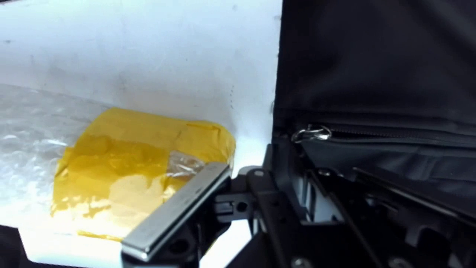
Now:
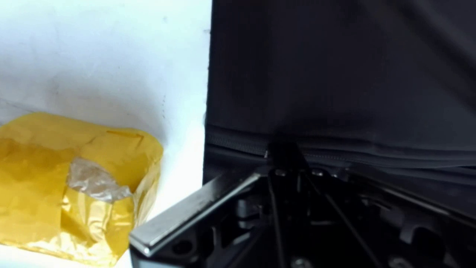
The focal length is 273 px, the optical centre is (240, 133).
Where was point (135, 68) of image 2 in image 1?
[204, 59]
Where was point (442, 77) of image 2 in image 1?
out of view
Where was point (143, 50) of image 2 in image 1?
[212, 40]
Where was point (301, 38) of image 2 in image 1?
[374, 20]
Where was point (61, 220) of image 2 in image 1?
hidden
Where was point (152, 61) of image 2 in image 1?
[221, 51]
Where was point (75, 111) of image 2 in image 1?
[142, 105]
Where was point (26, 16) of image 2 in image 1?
[93, 12]
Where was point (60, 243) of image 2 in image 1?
hidden
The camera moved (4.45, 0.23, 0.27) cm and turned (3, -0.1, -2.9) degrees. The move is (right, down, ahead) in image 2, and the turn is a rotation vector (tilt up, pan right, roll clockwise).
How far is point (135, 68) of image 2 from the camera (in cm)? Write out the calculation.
Same point in image 1: (204, 59)
Lens distortion: small
Corrected for the turn = (204, 59) rotated by (-3, 0.1, 2.9) degrees = (208, 72)
Parallax in x = 208 - 135 = 73 px
Pixels from centre = 208 - 240 = -32 px
Depth = (focal length * move right - pixels from centre * move ahead) / parallax = (273 * 4.45 - (-32) * 0.27) / 73 = (1214.85 - (-8.64)) / 73 = 1223.49 / 73 = 16.8 cm
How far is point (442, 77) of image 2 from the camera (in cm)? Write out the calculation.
Same point in image 1: out of view, so can't triangulate
Depth by eye: about 15.8 cm
